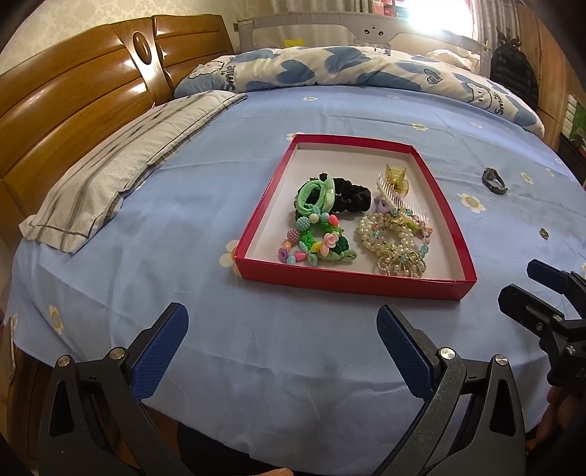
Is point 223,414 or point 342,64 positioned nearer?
point 223,414

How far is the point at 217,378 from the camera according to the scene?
14.0cm

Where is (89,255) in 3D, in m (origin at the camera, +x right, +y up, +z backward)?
(-0.284, -0.022, -0.240)

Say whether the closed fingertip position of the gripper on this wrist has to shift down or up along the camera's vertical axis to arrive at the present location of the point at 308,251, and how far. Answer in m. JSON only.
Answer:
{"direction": "up", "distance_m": 0.026}

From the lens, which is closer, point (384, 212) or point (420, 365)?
point (420, 365)

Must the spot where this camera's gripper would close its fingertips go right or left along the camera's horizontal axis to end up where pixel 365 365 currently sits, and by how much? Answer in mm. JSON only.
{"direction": "right", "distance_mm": 59}

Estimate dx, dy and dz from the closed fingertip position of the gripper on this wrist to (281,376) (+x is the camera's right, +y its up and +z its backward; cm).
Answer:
(0.0, -6.1, -0.7)

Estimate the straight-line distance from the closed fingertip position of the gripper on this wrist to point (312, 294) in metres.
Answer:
0.056

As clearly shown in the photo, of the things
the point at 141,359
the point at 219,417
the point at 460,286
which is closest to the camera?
the point at 141,359

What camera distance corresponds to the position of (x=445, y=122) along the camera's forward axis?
46.6 cm

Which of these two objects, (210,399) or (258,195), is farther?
(258,195)

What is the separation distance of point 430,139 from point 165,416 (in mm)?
617

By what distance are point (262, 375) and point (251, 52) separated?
115.6 cm

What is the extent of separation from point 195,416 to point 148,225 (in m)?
0.244

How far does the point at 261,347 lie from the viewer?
154 millimetres

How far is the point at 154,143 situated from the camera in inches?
16.29

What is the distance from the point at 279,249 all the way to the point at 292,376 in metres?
0.113

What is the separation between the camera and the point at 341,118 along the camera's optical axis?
1.549 ft

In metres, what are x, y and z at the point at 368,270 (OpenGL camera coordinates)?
(0.077, -0.026, -0.192)

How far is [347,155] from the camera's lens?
351 mm

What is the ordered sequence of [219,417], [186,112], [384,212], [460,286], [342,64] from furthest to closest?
[342,64] → [186,112] → [384,212] → [460,286] → [219,417]

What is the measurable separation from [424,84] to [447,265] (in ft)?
2.935

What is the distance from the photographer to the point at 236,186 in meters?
0.310

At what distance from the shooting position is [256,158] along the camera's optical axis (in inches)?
14.39

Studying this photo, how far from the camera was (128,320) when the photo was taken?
17.4cm

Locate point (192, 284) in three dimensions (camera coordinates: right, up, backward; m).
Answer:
(-0.084, -0.041, -0.198)

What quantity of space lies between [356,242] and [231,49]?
1.780 m
